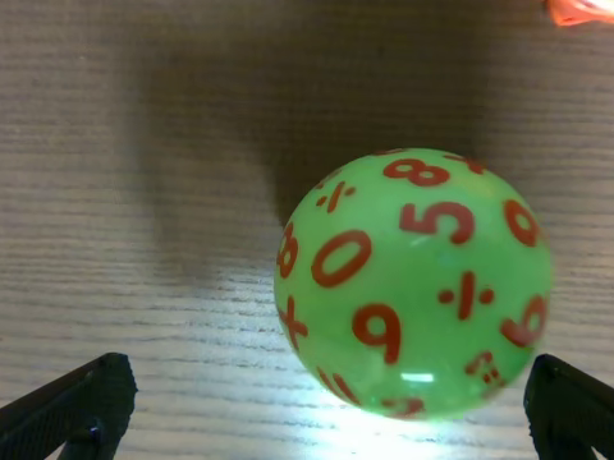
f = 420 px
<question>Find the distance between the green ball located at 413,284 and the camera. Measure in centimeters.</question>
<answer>I'd say 7.5 cm.</answer>
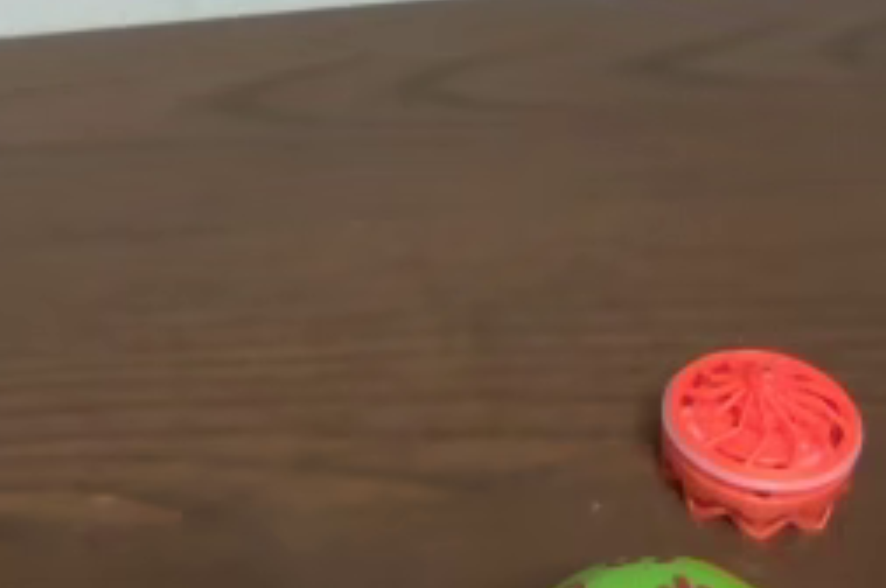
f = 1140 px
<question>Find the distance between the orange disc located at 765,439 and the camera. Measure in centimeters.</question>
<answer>I'd say 29.9 cm.</answer>
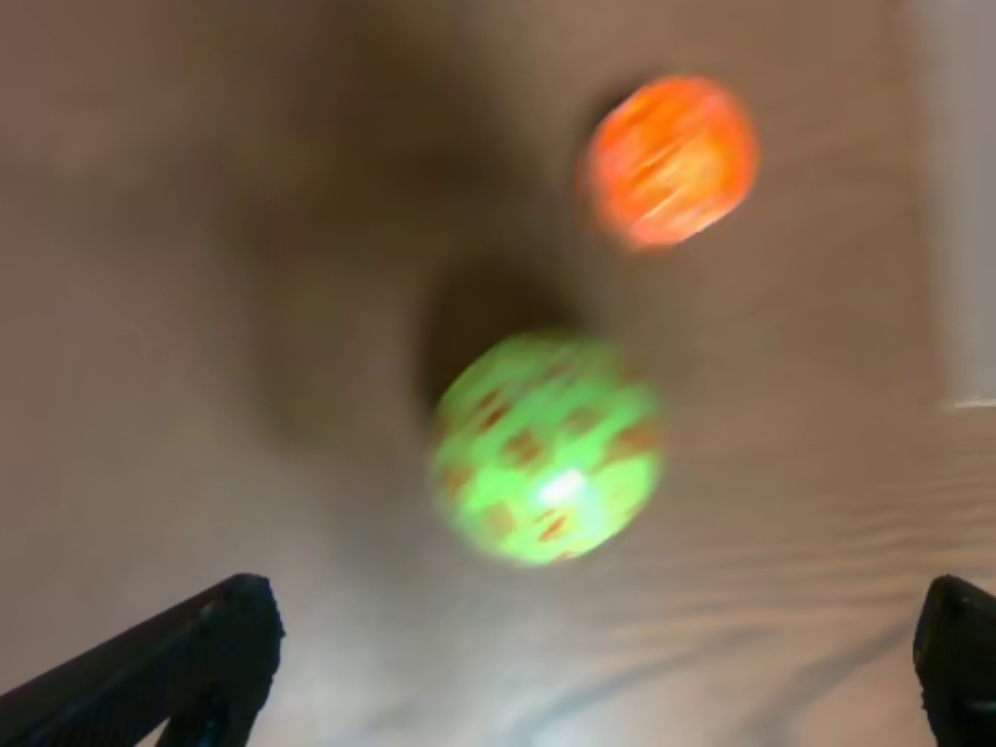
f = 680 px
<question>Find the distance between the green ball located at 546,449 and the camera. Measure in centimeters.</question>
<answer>I'd say 16.8 cm.</answer>
